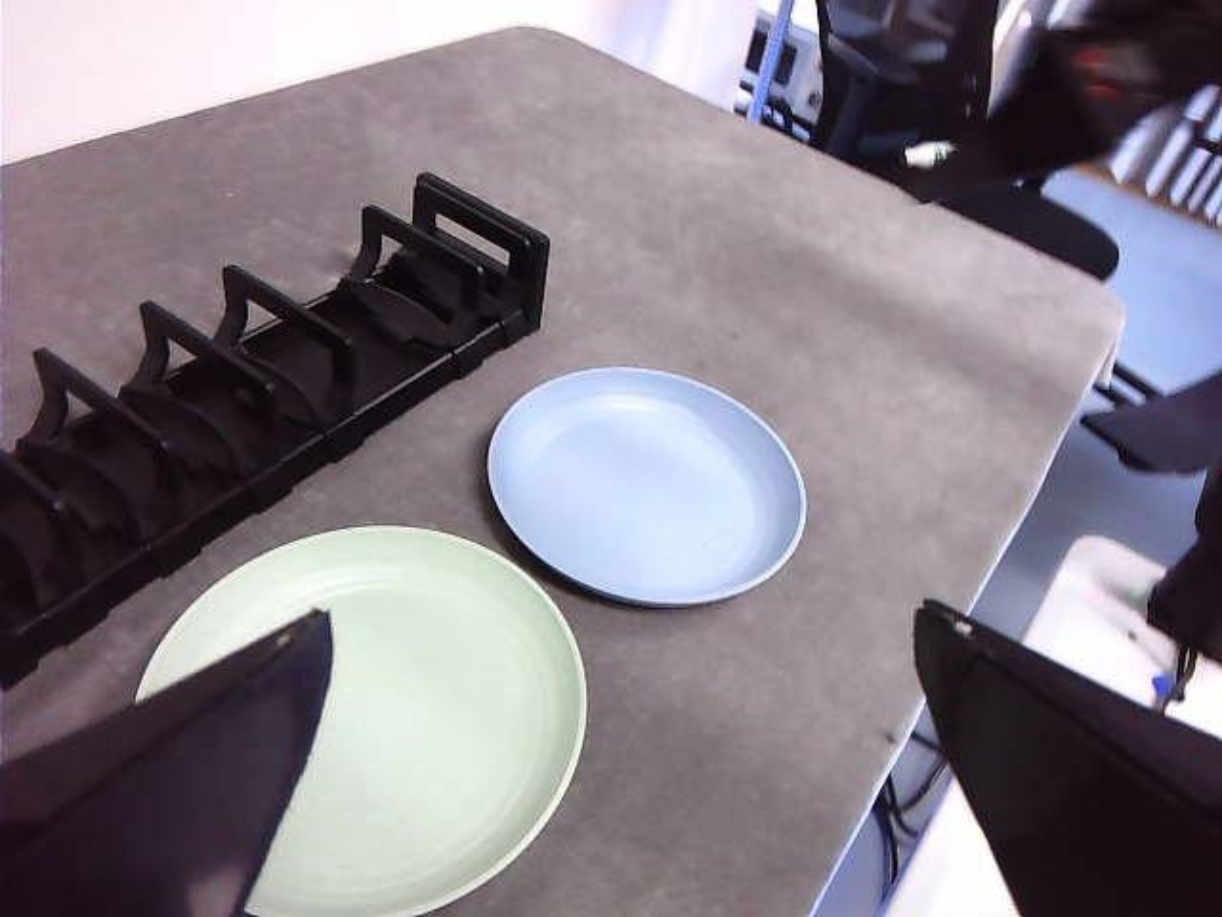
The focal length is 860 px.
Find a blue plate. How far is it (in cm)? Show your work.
Position in the image: (638, 478)
Edge pixels: (492, 448), (803, 526)
Apparent span = sqrt((803 - 492)^2 + (526 - 448)^2) = 321 px
Real span: about 20.2 cm
Depth = focal length * real span / apparent span = 860 * 20.2 / 321 = 54.1 cm
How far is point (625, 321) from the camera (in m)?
0.691
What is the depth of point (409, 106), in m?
0.889
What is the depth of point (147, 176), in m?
0.715
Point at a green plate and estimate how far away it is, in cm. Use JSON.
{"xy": [447, 744], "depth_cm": 41.5}
